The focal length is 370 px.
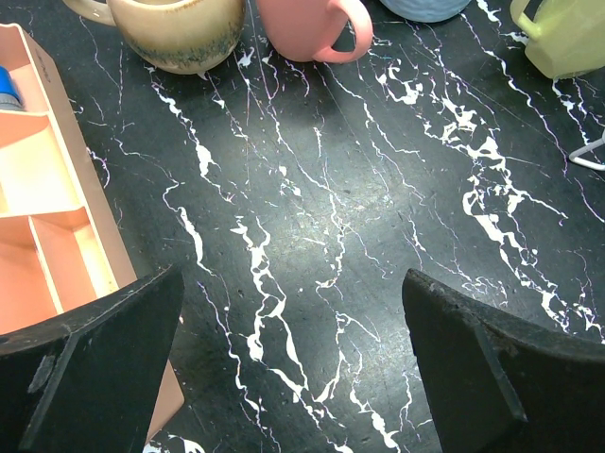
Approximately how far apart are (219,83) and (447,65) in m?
0.208

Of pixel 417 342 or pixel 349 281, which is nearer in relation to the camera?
pixel 417 342

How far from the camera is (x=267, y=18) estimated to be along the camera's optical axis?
280 millimetres

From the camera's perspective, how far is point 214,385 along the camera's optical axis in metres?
0.285

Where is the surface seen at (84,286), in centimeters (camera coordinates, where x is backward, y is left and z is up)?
(-27.0, 15.5, -4.2)

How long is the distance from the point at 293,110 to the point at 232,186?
0.086 meters

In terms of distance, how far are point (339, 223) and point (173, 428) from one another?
206 mm

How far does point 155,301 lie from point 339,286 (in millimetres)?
199

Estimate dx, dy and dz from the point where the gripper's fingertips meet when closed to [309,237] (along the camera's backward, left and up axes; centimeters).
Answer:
(-15.7, -1.3, 1.2)

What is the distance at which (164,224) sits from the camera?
0.306 m

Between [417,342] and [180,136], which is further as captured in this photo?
[180,136]

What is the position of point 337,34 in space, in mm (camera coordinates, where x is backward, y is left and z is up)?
(-296, -33, 157)

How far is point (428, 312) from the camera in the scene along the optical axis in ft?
0.389

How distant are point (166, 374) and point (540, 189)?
0.342 metres

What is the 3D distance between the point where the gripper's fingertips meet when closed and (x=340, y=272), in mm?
159

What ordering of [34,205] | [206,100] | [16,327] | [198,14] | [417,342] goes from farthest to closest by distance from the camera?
1. [206,100]
2. [34,205]
3. [198,14]
4. [16,327]
5. [417,342]

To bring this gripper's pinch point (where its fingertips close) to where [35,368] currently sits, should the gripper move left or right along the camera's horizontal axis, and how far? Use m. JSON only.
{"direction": "left", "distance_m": 0.045}

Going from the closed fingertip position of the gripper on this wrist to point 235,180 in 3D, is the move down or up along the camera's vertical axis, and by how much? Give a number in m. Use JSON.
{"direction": "up", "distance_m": 0.060}

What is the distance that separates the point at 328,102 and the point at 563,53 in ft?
0.632

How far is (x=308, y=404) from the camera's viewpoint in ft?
0.933

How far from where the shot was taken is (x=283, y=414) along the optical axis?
0.283 meters

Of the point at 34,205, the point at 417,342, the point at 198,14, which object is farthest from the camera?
the point at 34,205

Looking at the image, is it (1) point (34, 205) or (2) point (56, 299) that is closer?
(2) point (56, 299)

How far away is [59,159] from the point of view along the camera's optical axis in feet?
0.941

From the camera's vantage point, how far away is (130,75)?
329mm

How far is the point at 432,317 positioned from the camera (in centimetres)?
11.6

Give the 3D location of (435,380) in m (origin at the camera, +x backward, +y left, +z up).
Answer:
(-0.113, -0.043, -0.047)
